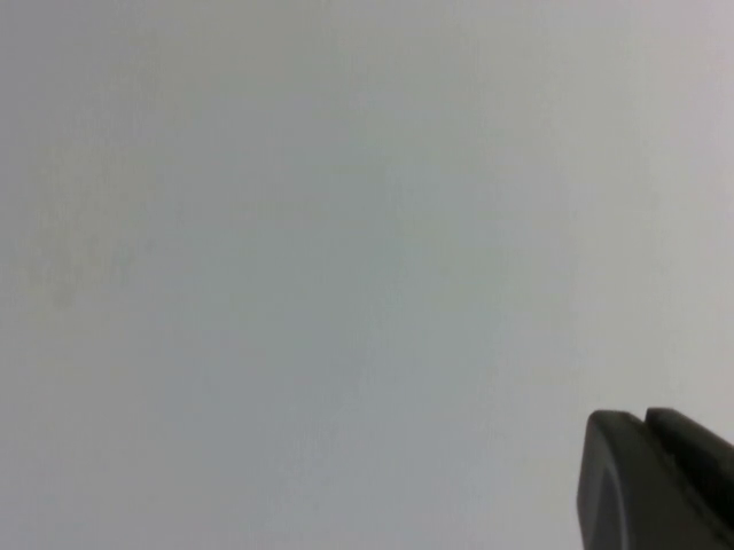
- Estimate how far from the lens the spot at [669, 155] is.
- Around 0.337 metres
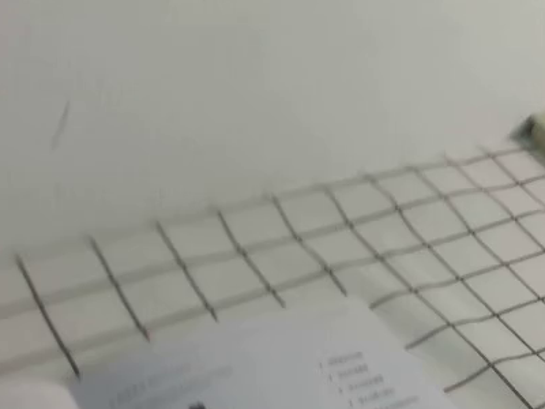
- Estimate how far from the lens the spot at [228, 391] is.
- Around 0.479 metres
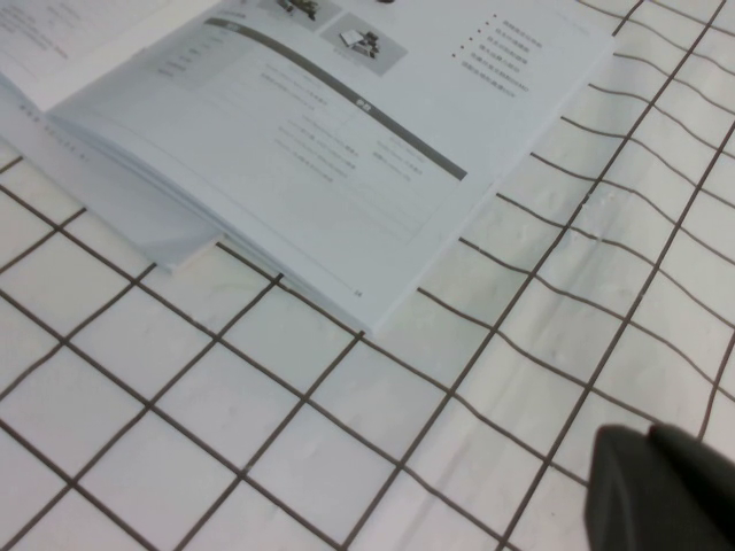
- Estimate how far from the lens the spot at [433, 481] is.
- Around 0.275 metres
